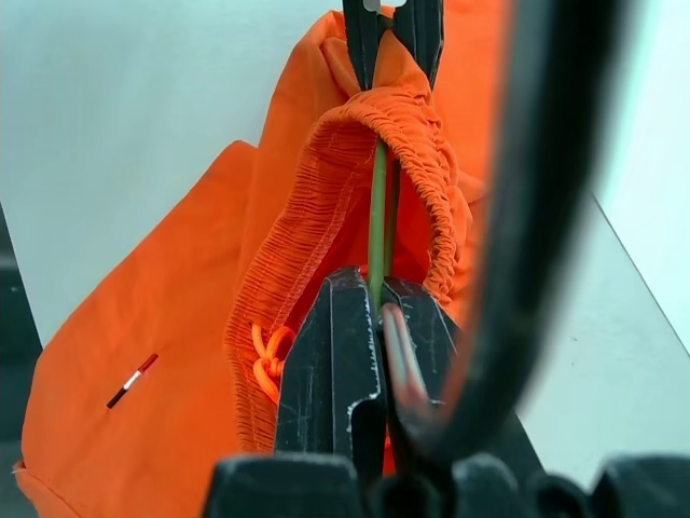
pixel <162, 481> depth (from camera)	21 cm.
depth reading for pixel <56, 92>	31 cm.
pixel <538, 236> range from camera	9 cm.
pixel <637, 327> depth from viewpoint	32 cm.
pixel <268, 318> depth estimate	14 cm.
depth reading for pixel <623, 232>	35 cm.
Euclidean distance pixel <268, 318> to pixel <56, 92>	29 cm.
